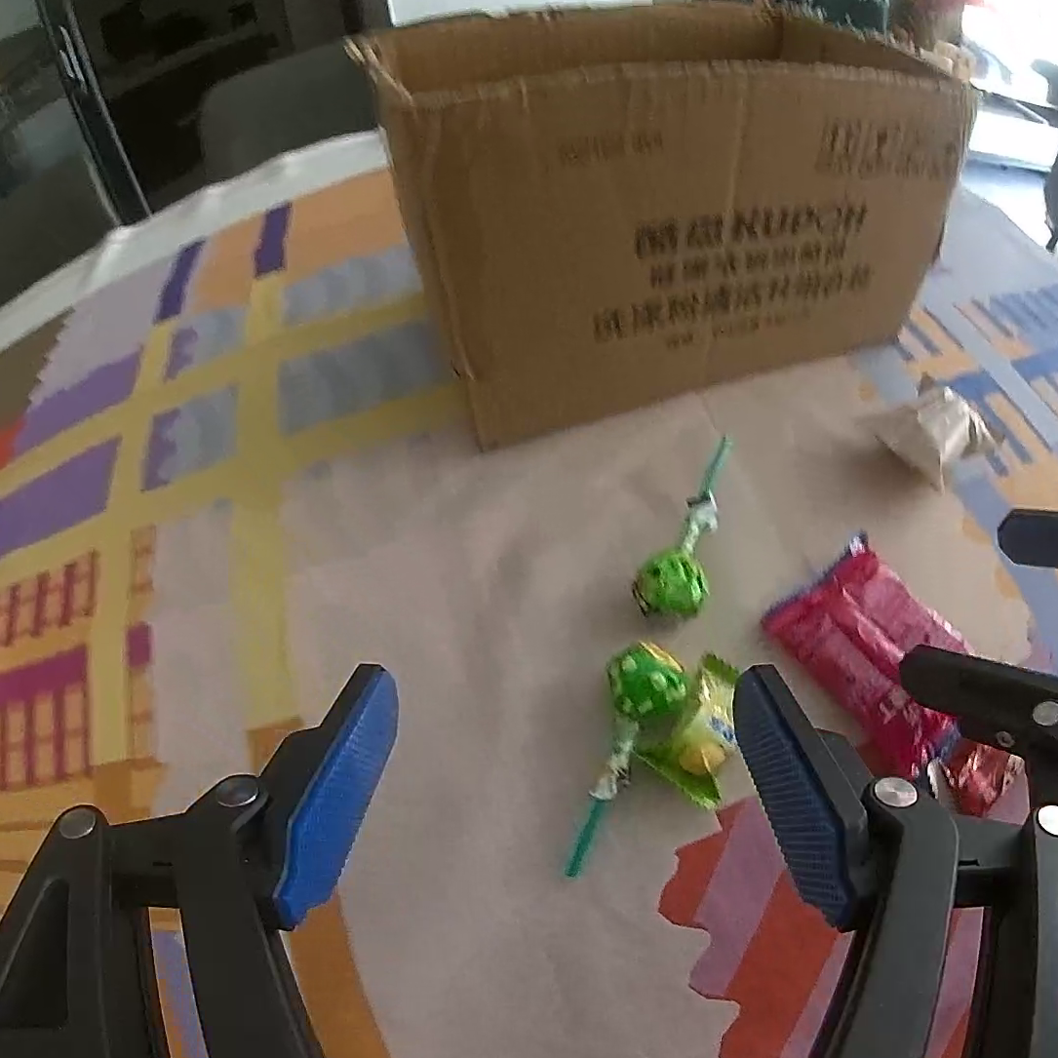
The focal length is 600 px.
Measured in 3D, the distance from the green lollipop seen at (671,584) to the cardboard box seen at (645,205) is 121 millimetres.
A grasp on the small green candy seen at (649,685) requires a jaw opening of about 23 millimetres.
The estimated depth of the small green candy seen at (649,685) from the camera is 170 millimetres.
